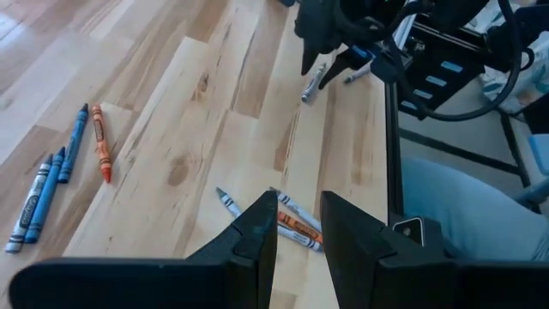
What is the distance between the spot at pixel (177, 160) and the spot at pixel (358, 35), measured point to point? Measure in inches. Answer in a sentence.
The distance from the spot at pixel (177, 160) to the spot at pixel (358, 35) is 9.1 inches.
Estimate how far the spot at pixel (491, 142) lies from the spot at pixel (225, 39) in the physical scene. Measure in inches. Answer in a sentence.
The distance of the spot at pixel (225, 39) from the spot at pixel (491, 142) is about 78.4 inches.
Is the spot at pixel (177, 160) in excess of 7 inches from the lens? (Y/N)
Y
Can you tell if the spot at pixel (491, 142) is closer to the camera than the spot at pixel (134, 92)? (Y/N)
N
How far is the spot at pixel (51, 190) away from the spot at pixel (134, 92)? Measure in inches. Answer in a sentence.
The Euclidean distance from the spot at pixel (51, 190) to the spot at pixel (134, 92) measures 5.4 inches.
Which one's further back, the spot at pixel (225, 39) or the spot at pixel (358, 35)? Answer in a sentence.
Of the two, the spot at pixel (225, 39) and the spot at pixel (358, 35), the farther is the spot at pixel (225, 39).
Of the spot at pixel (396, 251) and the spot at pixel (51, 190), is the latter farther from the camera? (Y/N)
Y
